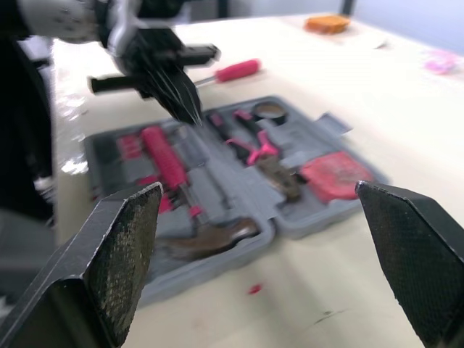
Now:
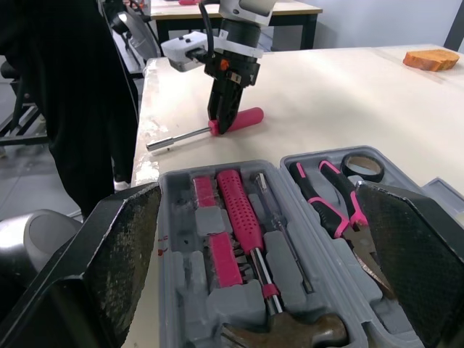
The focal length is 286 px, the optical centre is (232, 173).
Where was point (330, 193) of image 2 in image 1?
[242, 135]
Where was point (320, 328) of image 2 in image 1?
[236, 229]
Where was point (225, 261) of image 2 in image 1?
hidden
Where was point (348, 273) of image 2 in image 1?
[257, 189]
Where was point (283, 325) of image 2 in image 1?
[206, 231]
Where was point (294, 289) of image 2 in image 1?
[215, 207]
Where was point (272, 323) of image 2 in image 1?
[198, 231]
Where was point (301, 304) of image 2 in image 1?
[222, 216]
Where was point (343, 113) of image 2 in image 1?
[252, 72]
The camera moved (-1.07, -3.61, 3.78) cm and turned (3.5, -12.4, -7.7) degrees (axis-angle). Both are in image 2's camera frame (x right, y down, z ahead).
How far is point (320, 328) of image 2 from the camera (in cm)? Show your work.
Same point in image 1: (236, 229)
Lens distortion: small
With the camera's turn undone = (236, 229) rotated by (-3.5, 12.4, 7.7) degrees = (290, 253)
Disparity in y = 253 - 328 = -75 px
Pixels from centre = 253 - 173 = 80 px
Depth = (focal length * move down - pixels from centre * move ahead) / disparity = (286 * (-3.61) - 80 * 3.78) / (-75) = (-1032.46 - 302.4) / (-75) = -1334.86 / (-75) = 17.8 cm
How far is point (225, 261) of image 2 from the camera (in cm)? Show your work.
Same point in image 1: hidden, so can't triangulate
Depth: about 21.1 cm
